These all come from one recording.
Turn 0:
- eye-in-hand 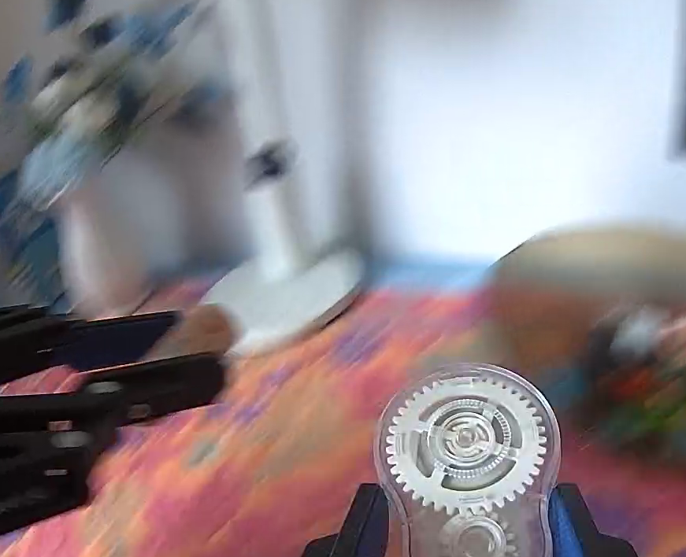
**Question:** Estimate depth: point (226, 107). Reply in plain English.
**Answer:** Point (226, 107) appears at a camera distance of 52.6 cm.

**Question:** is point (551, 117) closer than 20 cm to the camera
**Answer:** No

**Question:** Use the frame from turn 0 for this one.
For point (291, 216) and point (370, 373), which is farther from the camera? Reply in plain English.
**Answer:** Of point (291, 216) and point (370, 373), the camera is farther from point (291, 216).

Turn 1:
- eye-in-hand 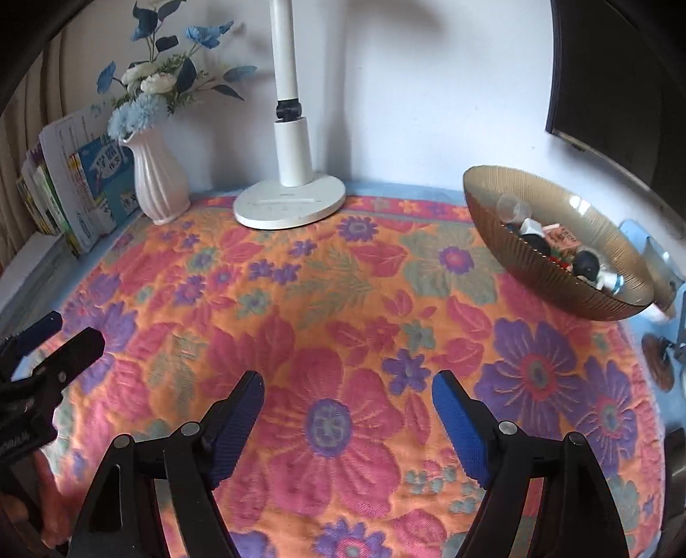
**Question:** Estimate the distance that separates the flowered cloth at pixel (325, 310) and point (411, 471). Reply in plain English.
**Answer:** From the flowered cloth at pixel (325, 310) to point (411, 471) it is 13.8 cm.

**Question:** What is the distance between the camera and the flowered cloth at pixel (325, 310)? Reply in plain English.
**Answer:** The camera is separated from the flowered cloth at pixel (325, 310) by 21.5 cm.

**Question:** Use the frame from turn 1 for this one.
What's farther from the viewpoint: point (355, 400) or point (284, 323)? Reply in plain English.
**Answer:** Between point (284, 323) and point (355, 400), the one that lies farther from the camera is point (284, 323).

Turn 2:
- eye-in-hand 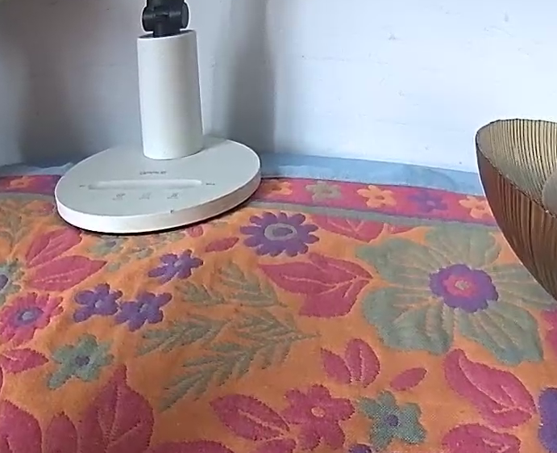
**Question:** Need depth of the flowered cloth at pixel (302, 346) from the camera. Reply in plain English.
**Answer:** The depth of the flowered cloth at pixel (302, 346) is 21.8 cm.

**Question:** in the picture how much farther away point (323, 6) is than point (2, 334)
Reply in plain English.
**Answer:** From the camera, point (323, 6) is more distant than point (2, 334) by 18.3 cm.

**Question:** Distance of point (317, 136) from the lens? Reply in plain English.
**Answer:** Seen from the camera, point (317, 136) lies at a depth of 46.7 cm.

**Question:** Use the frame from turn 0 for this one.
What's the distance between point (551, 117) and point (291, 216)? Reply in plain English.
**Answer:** Between point (551, 117) and point (291, 216), the distance is 26.6 cm.

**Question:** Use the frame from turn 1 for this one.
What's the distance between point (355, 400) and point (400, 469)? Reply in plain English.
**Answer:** Between point (355, 400) and point (400, 469), the distance is 5.3 cm.

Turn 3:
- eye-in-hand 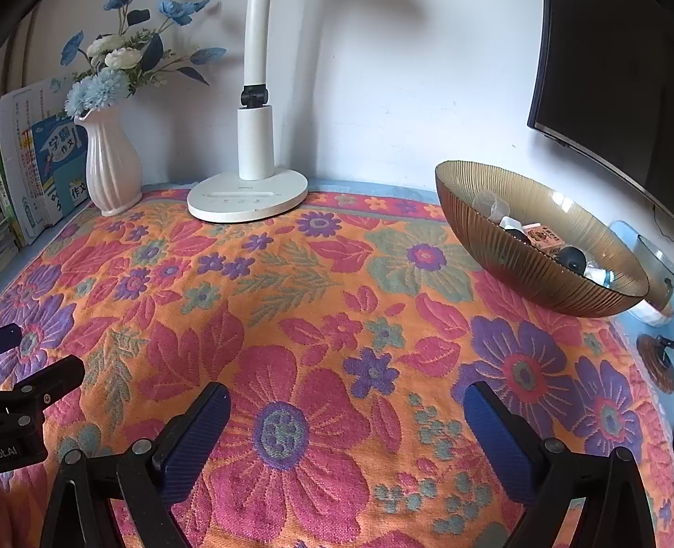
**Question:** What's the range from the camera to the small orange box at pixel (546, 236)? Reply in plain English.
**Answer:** The depth of the small orange box at pixel (546, 236) is 29.2 cm.

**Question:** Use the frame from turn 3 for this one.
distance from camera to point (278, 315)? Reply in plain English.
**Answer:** Measured from the camera, point (278, 315) is 19.4 cm away.

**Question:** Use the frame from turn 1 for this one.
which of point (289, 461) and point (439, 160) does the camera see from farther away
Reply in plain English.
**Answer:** Between point (289, 461) and point (439, 160), the object deeper in the scene is point (439, 160).

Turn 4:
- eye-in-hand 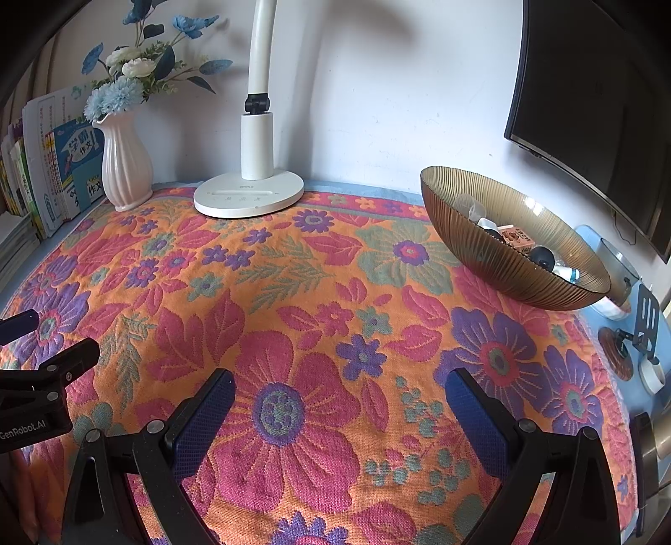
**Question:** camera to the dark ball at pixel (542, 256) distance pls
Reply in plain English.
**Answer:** The distance between the lens and the dark ball at pixel (542, 256) is 22.4 cm.

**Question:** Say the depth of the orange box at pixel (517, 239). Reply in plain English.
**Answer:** The orange box at pixel (517, 239) appears at a camera distance of 28.8 cm.

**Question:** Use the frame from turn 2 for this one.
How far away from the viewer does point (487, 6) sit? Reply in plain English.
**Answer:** The camera is separated from point (487, 6) by 38.8 cm.

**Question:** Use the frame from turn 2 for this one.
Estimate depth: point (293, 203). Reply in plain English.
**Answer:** Point (293, 203) lies at roughly 35.0 cm from the camera.

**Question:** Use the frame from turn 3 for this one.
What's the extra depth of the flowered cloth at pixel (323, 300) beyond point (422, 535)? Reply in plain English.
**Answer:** The difference in camera distance, the flowered cloth at pixel (323, 300) minus point (422, 535), is 12.5 cm.

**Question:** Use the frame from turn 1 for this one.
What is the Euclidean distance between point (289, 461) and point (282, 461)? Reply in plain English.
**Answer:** Taking depth into account, point (289, 461) and point (282, 461) are 0.5 cm apart.

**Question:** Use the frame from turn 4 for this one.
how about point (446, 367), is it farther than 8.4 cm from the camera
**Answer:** Yes

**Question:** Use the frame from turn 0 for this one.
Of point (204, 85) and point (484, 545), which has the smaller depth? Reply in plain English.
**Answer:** From the camera's viewpoint, the closer of point (204, 85) and point (484, 545) is point (484, 545).

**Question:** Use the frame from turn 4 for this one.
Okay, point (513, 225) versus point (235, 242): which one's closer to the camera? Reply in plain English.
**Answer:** Comparing how far point (513, 225) and point (235, 242) are from the camera, the nearer is point (235, 242).

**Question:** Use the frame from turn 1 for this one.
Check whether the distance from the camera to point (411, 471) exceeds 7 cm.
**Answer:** Yes

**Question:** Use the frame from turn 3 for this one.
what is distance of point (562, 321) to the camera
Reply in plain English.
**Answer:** The camera is separated from point (562, 321) by 20.4 cm.

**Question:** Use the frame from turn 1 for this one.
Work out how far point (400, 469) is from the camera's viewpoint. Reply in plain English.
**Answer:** The range from the camera to point (400, 469) is 12.9 cm.

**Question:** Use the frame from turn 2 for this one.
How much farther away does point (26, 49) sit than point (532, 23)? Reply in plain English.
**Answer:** The camera's distance to point (26, 49) is greater than its distance to point (532, 23) by 5.9 cm.

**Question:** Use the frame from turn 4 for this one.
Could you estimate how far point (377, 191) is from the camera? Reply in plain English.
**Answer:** Point (377, 191) has a depth from the camera of 36.5 cm.

